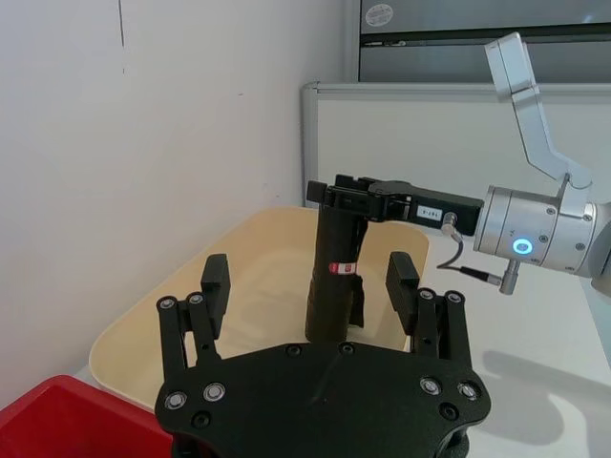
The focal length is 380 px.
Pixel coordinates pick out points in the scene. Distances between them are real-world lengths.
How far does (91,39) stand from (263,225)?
299 millimetres

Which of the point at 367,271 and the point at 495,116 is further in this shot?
the point at 495,116

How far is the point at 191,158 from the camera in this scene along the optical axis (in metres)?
0.518

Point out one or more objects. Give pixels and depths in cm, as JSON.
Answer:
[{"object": "bag", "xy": [333, 276], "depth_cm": 34.8}]

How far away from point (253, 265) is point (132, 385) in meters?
0.239

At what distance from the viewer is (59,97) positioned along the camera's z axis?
0.343 meters

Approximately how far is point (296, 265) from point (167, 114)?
26.8 cm

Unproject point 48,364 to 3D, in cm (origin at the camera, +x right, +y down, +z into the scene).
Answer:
(-25.8, 13.2, 37.2)

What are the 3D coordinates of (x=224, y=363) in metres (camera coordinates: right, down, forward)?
(-0.023, 0.037, 0.108)

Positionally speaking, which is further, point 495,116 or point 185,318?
point 495,116

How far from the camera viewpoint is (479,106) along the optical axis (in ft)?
2.148

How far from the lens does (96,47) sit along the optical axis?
14.46 inches

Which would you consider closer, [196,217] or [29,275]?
[29,275]

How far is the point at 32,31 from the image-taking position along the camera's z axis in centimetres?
31.5

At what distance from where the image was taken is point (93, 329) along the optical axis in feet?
1.359

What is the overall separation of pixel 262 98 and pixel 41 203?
0.411 m

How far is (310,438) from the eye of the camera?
3.46 inches

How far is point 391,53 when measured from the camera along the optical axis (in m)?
0.905
